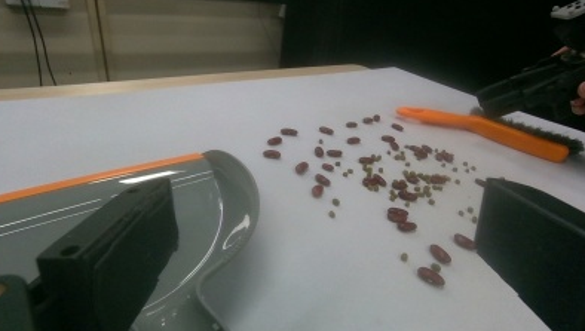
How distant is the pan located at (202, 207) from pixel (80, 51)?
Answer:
133.4 cm.
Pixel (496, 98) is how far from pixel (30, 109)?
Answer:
50.6 cm.
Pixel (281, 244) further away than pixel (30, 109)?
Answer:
No.
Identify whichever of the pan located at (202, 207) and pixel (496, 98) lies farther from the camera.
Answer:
Pixel (496, 98).
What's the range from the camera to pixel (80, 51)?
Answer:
122.7 cm.
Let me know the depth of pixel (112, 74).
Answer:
134.2 cm.
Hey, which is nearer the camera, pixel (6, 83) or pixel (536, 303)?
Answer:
Pixel (536, 303).
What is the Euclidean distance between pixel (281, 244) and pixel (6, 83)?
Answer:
137.2 cm.
